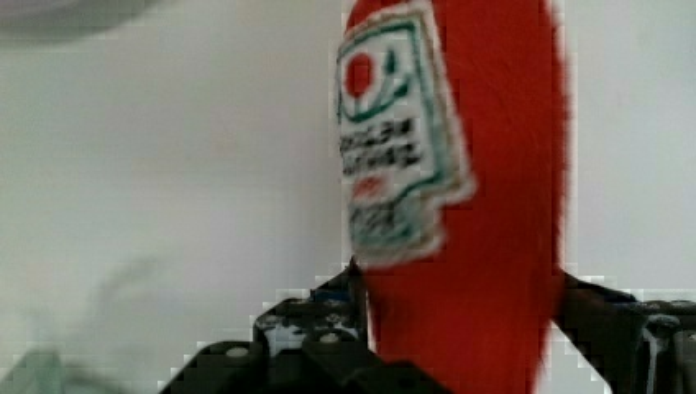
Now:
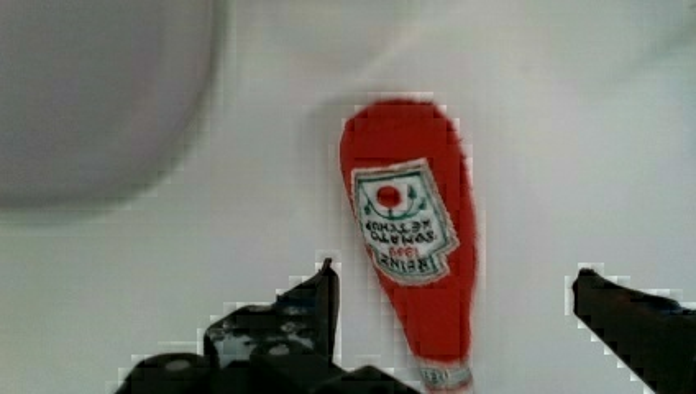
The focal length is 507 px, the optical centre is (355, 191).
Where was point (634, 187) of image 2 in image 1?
out of view
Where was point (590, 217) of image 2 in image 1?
hidden
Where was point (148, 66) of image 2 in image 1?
out of view
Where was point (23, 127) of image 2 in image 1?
out of view
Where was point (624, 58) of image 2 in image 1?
out of view
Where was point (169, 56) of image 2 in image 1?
out of view
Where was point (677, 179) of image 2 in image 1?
out of view
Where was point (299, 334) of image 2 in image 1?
on the gripper
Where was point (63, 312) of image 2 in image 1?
out of view
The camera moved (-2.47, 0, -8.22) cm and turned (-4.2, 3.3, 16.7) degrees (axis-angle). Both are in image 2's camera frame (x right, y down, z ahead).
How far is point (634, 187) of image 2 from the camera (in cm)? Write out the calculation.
Same point in image 1: out of view, so can't triangulate
Depth ≈ 28.5 cm
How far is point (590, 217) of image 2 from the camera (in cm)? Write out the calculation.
Same point in image 1: hidden, so can't triangulate
Depth ≈ 28.6 cm
